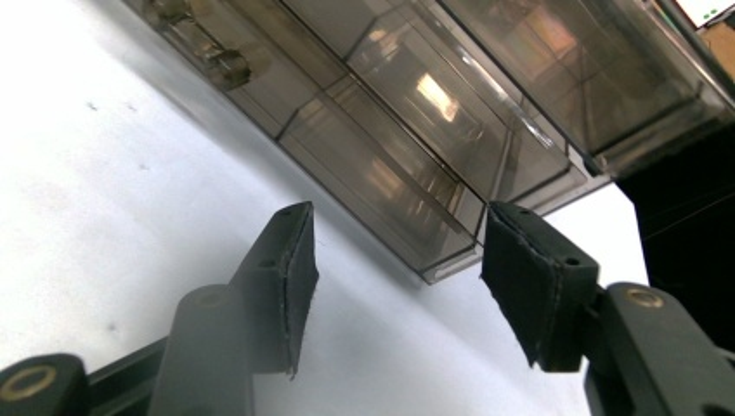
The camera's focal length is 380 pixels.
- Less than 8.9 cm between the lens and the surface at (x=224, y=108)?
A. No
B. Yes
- A.
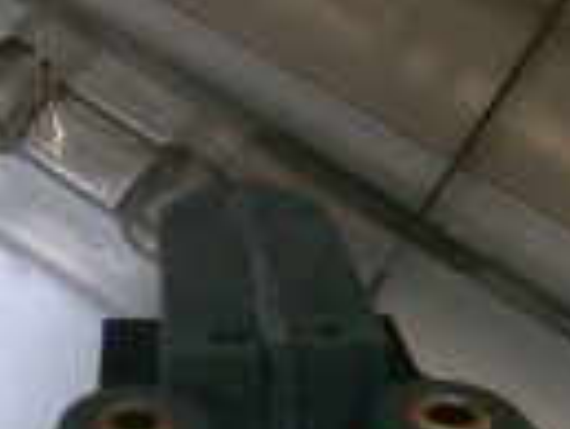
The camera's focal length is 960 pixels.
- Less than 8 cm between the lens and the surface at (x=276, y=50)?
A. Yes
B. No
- B.
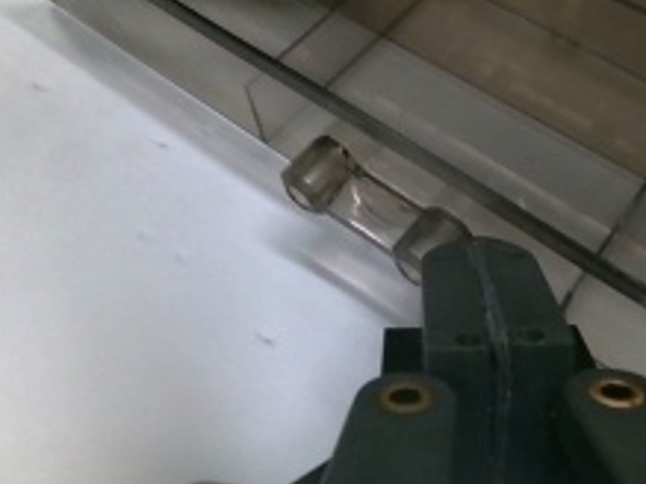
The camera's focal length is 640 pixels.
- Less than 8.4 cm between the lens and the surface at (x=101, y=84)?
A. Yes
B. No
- B.
